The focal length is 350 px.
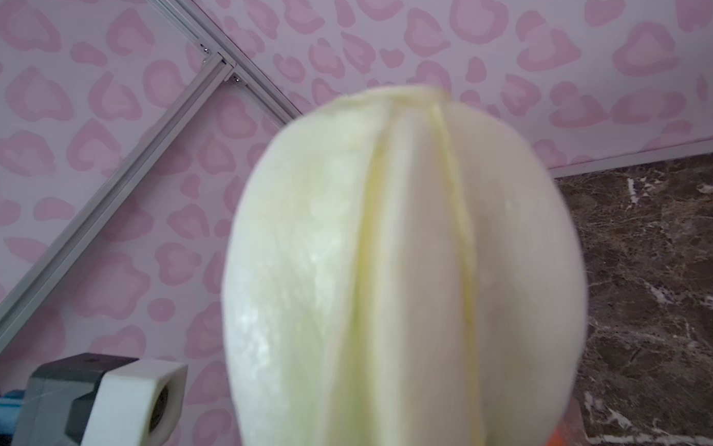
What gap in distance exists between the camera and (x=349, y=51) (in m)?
0.536

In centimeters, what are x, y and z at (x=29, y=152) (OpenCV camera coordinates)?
(-40.8, -8.3, 50.0)

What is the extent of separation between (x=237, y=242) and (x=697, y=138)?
55.0 centimetres

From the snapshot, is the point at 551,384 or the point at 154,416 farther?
the point at 154,416

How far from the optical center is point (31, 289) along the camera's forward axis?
46.6 cm

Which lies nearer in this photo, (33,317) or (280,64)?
(33,317)

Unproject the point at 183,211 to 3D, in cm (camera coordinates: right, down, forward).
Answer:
(-27.4, -1.6, 60.4)

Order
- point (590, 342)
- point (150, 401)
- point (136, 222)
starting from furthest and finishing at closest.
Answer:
point (136, 222)
point (590, 342)
point (150, 401)

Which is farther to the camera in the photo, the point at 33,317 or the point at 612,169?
the point at 33,317

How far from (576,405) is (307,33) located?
0.576 meters

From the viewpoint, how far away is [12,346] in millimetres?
477

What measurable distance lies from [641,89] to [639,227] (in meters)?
0.155

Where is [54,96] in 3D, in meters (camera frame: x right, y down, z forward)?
(-0.391, -0.155, 0.517)

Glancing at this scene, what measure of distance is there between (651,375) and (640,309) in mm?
63

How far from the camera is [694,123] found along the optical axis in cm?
37.1

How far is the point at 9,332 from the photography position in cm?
44.8

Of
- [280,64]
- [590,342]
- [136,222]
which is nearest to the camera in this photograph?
[590,342]

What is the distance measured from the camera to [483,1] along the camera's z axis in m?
0.389

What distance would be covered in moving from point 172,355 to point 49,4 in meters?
0.480

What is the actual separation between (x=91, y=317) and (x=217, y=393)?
21.3 cm

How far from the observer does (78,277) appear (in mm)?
520

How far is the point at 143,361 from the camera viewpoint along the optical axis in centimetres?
16.6

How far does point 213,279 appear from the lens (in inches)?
24.55
